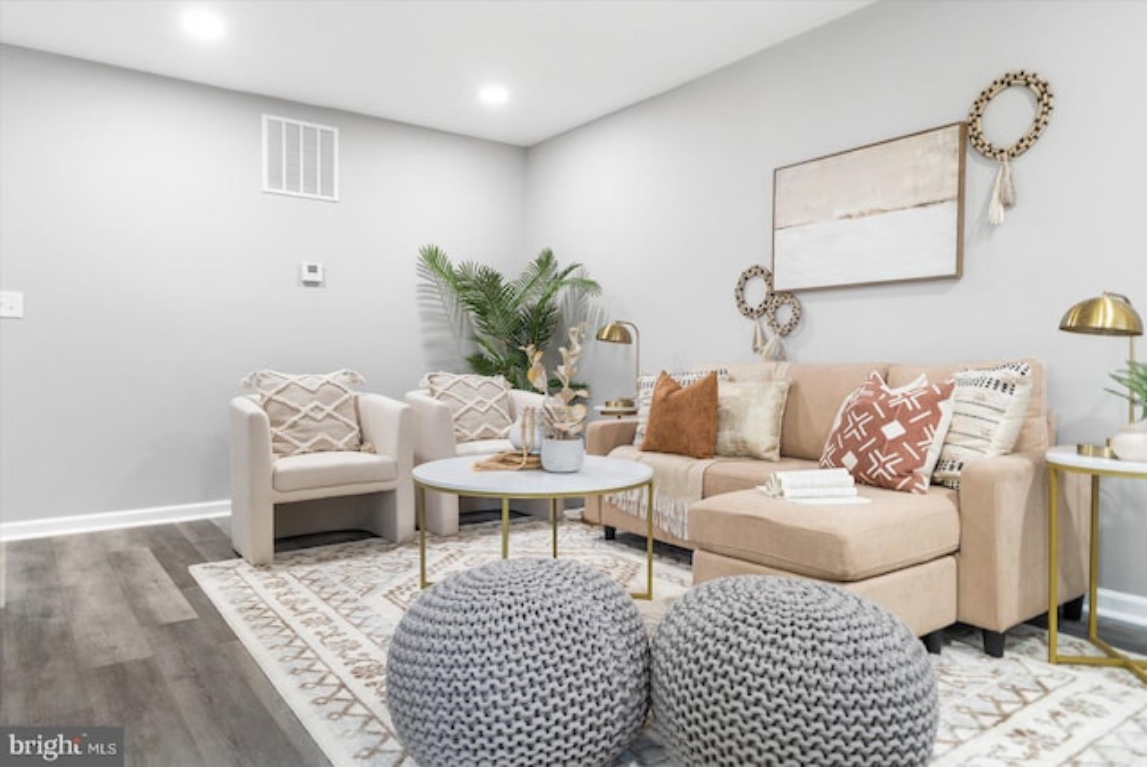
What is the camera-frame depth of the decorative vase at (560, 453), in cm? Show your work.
Opposite edges: (539, 455), (585, 455)
True size across the line of sight: about 15.9 cm
Size in the image = 585 - 539 = 46 px
Focal length: about 770 px
Depth = focal length * true size / size in the image = 770 * 15.9 / 46 = 266.2 cm
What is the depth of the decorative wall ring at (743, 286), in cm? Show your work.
Opposite edges: (753, 264), (753, 319)
True size across the line of sight: about 29.2 cm
Size in the image = 319 - 264 = 55 px
Depth = focal length * true size / size in the image = 770 * 29.2 / 55 = 408.8 cm
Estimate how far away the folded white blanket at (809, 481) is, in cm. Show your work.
Opposite edges: (762, 487), (855, 483)
True size across the line of sight: about 30.3 cm
Size in the image = sqrt((855 - 762)^2 + (487 - 483)^2) = 93 px
Depth = focal length * true size / size in the image = 770 * 30.3 / 93 = 250.9 cm
